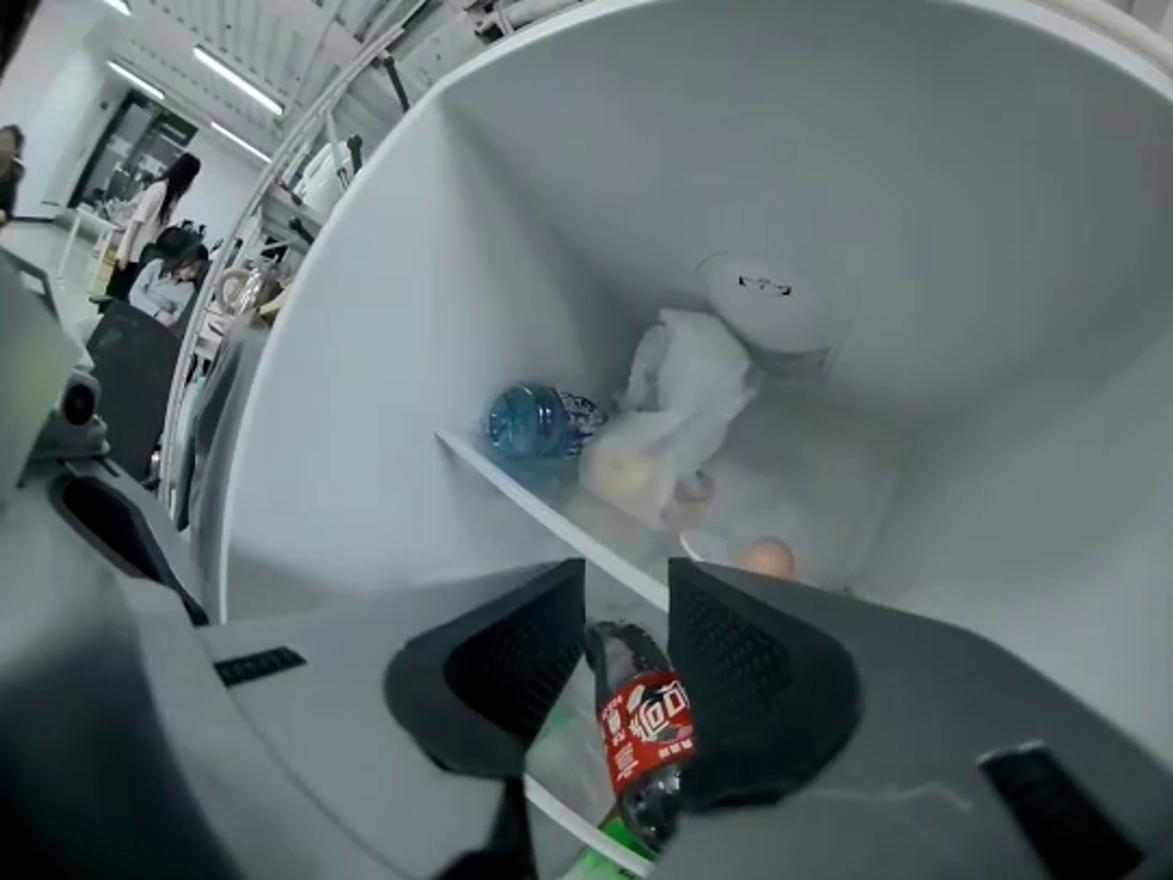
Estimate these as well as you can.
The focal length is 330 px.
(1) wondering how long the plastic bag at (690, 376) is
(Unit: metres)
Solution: approximately 0.188 metres
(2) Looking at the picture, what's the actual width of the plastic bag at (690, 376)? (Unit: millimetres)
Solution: approximately 107 millimetres
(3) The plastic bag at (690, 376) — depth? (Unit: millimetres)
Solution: approximately 265 millimetres
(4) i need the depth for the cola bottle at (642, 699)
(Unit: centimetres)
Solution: approximately 20.8 centimetres
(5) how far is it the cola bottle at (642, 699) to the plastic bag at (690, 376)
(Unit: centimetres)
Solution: approximately 26.5 centimetres
